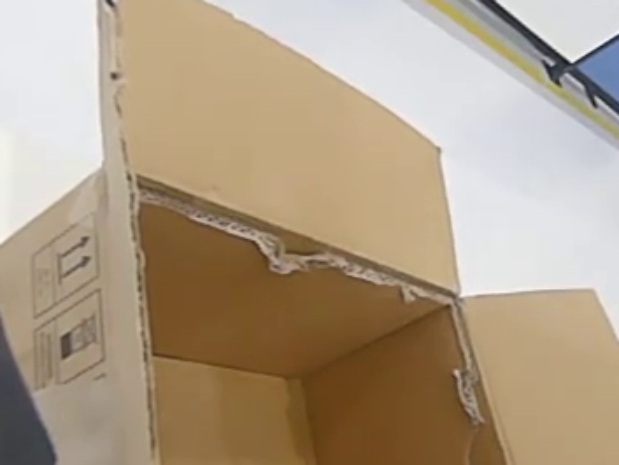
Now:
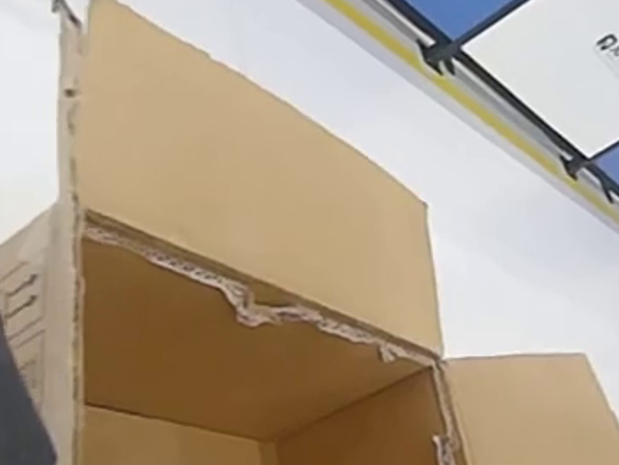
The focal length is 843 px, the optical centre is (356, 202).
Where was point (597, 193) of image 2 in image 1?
[581, 98]
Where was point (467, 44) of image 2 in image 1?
out of view
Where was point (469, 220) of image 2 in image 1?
[452, 130]
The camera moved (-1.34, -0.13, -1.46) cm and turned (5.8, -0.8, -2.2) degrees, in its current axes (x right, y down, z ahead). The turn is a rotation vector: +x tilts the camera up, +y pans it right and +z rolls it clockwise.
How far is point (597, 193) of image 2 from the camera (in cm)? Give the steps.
In image 1: (581, 98)
Lens distortion: small
With the camera's turn undone = (581, 98) rotated by (-5.8, 0.8, 2.2) degrees = (594, 192)
Shift in x = 594 - 597 = -3 px, too small to triangulate
Estimated depth ~ 461.9 cm
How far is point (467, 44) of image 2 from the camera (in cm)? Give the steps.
In image 1: out of view, so can't triangulate
Estimated depth ~ 346.0 cm
